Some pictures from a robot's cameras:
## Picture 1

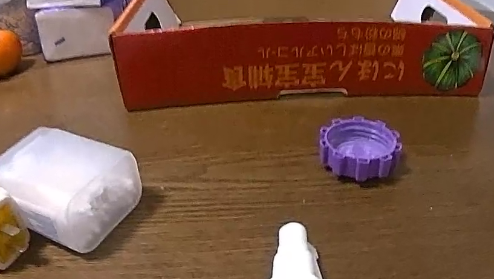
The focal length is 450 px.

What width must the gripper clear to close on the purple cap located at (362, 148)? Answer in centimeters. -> About 5.5 cm, judging by the image.
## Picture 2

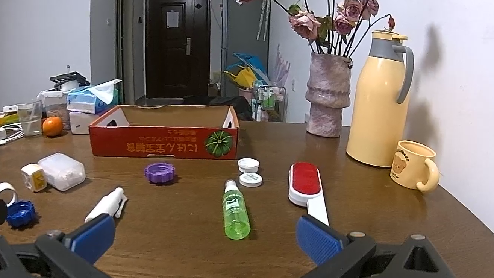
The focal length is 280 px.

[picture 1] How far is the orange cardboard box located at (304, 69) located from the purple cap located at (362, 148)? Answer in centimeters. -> That's roughly 10.1 cm.
